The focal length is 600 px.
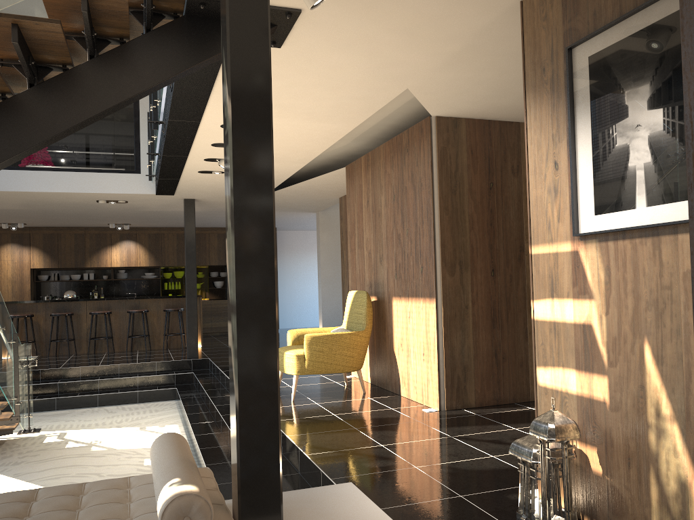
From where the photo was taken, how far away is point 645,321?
2.51 m

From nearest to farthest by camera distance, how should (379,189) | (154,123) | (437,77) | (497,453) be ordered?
(497,453) < (437,77) < (154,123) < (379,189)

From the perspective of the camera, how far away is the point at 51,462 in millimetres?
6078

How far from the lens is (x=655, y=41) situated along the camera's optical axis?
2407 mm

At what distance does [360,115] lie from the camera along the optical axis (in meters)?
5.42

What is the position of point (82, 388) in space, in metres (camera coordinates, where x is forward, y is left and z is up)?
(9.13, 4.02, -1.84)

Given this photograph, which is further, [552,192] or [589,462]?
[552,192]

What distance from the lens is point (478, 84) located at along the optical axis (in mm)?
4673

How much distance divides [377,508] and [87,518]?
4.24 ft

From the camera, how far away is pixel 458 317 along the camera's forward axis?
217 inches

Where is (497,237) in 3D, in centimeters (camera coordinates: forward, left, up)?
(568, -142, 29)

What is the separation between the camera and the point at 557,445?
8.58 ft

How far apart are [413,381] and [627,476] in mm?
3371

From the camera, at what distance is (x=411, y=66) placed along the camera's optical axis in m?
4.22

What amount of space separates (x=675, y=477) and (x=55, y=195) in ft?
30.6

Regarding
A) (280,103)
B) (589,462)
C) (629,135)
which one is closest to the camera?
(629,135)

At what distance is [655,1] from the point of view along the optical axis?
2.40m

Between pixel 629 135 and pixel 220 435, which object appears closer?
pixel 629 135

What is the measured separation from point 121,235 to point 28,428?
7.61 m

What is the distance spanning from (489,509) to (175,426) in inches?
210

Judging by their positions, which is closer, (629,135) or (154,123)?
(629,135)

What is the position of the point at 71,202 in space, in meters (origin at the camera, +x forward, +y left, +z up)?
(10.23, 4.69, 1.12)

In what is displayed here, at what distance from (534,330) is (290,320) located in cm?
1360
